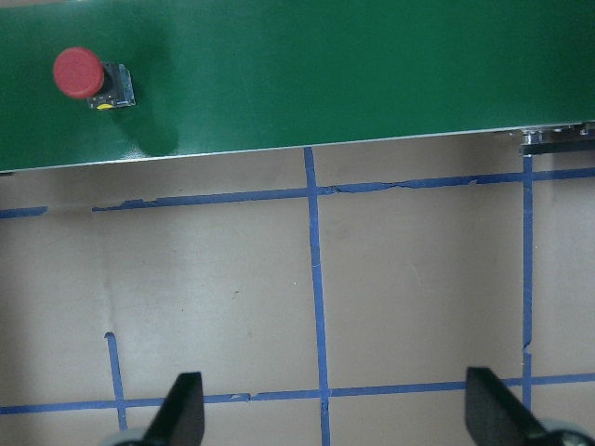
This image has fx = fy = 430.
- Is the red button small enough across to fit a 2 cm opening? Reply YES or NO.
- NO
